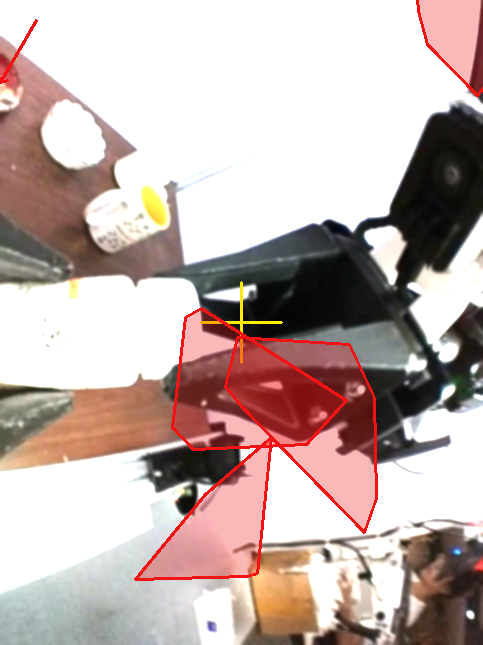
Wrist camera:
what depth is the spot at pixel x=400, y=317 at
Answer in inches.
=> 4.6 inches
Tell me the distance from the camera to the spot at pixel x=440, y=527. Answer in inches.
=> 21.5 inches
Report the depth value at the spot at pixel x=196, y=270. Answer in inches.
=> 4.5 inches
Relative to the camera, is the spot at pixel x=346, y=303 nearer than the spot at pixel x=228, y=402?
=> No
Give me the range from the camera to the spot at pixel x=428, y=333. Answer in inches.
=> 4.9 inches
